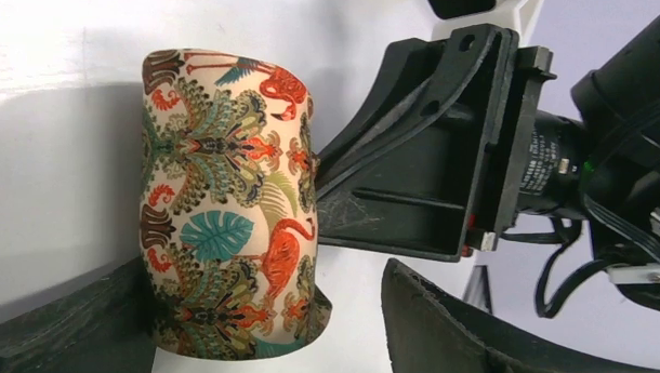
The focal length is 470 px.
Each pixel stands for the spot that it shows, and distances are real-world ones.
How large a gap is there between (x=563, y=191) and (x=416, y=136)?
97 millimetres

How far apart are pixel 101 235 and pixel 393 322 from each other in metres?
0.09

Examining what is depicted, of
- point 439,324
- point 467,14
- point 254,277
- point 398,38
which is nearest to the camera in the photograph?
point 439,324

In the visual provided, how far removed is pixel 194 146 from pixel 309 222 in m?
0.04

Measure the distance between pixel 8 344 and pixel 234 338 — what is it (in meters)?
0.05

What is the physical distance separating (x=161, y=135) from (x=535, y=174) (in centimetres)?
18.2

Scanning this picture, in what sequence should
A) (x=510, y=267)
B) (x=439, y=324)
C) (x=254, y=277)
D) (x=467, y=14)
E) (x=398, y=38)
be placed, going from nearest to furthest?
(x=439, y=324)
(x=254, y=277)
(x=467, y=14)
(x=398, y=38)
(x=510, y=267)

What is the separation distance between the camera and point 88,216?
0.419 feet

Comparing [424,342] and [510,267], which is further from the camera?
[510,267]

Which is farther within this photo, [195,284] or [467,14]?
[467,14]

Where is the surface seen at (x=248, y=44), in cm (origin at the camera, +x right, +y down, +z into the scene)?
(-3.7, -6.3, 20.9)

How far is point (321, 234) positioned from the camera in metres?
0.19

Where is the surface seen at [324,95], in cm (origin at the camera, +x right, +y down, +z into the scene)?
(-0.4, -5.2, 27.5)

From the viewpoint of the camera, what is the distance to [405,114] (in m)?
0.20

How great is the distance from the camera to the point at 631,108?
0.768 feet

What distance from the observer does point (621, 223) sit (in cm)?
24.1

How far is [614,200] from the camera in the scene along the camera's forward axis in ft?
0.84

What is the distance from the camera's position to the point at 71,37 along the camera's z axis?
0.422ft

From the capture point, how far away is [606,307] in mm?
689

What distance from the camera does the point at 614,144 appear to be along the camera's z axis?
0.24 metres

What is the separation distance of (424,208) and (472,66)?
0.199 ft

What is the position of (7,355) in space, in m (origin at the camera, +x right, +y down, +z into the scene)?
(-0.049, 0.026, 0.065)
